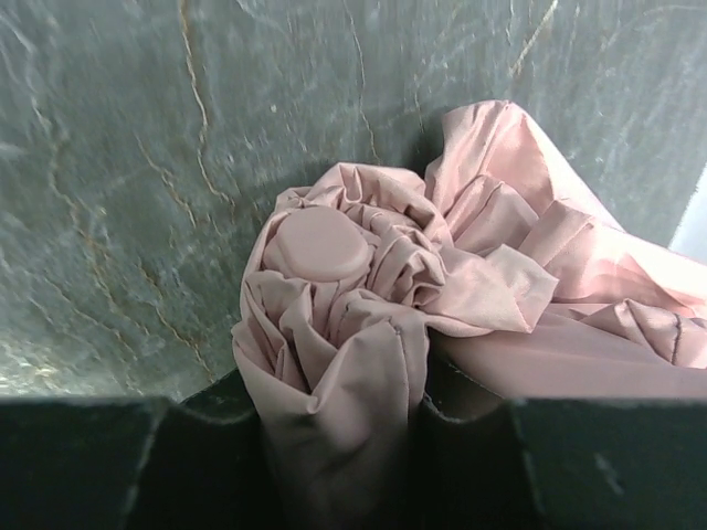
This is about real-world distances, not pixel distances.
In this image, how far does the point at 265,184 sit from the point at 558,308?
87mm

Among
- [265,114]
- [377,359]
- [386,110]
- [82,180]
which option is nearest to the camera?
[377,359]

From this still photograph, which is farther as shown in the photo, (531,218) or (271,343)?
(531,218)

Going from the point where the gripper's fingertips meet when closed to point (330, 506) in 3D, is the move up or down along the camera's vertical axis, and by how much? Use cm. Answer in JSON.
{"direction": "down", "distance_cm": 2.4}

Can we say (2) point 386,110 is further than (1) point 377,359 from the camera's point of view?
Yes

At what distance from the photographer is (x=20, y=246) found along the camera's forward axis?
91 millimetres

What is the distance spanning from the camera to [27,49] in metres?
0.08

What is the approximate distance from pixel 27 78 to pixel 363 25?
0.08 metres

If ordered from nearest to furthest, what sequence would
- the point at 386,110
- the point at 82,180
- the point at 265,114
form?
the point at 82,180, the point at 265,114, the point at 386,110

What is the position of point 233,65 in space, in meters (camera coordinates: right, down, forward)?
(-0.029, -0.049, 0.104)

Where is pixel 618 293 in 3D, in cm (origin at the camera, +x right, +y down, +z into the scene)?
(7.0, 0.7, 11.3)

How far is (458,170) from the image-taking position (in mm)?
140

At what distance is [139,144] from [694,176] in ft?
1.75

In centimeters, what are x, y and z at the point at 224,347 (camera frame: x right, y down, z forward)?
(-4.0, 2.6, 13.7)

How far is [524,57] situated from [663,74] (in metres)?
0.17

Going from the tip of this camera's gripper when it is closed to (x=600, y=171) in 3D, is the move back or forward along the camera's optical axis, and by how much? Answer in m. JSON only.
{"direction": "forward", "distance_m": 0.127}

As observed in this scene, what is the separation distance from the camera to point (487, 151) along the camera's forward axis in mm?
135

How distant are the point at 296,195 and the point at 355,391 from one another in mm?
67

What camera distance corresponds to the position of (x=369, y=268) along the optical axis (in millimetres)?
86

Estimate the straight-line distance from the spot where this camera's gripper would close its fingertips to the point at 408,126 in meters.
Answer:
0.07

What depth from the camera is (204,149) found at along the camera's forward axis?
108 millimetres

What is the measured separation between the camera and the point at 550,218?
12.1 cm

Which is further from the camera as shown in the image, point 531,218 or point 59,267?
point 531,218

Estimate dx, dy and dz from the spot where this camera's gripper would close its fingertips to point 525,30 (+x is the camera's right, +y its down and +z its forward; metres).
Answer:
(0.071, -0.111, 0.021)

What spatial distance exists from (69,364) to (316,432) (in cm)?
7.6

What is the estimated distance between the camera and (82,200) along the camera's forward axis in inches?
3.73

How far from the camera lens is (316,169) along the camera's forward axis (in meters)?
0.13
